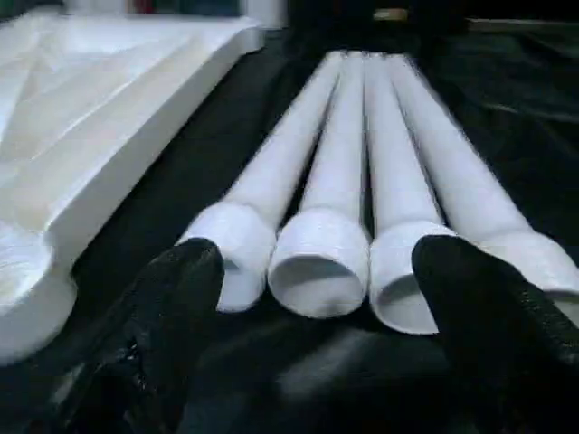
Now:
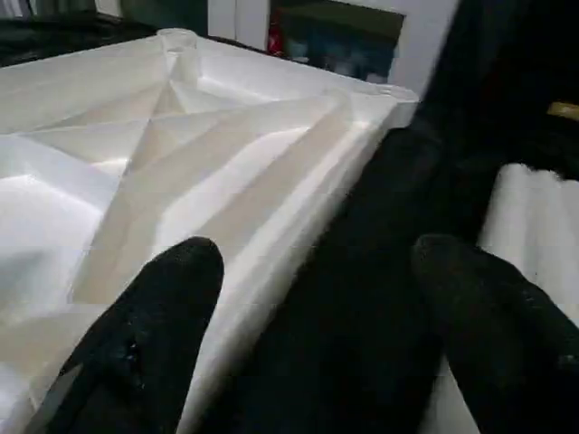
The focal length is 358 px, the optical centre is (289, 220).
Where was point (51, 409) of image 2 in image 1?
on the gripper
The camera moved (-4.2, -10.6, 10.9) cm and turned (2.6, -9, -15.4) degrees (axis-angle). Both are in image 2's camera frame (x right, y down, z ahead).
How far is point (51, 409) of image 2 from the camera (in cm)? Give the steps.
Same point in image 1: it moves with the camera, so can't triangulate
Depth by eye ~ 5.6 cm
